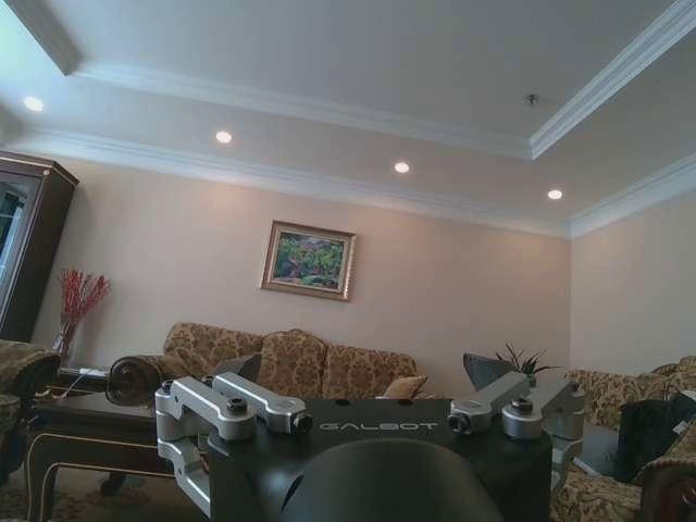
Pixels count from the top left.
[INFO] pixel (89, 287) range from camera: 3.5 meters.
[INFO] spatial distance pixel (461, 57) to pixel (65, 212): 3.3 meters.
[INFO] which nearer pixel (613, 47) or pixel (643, 210): Pixel (613, 47).
[INFO] pixel (461, 57) vs pixel (65, 212) closest: Pixel (461, 57).
[INFO] pixel (375, 147) depth value: 3.3 meters.
[INFO] sensor-to-pixel (488, 147) distance: 3.2 meters.
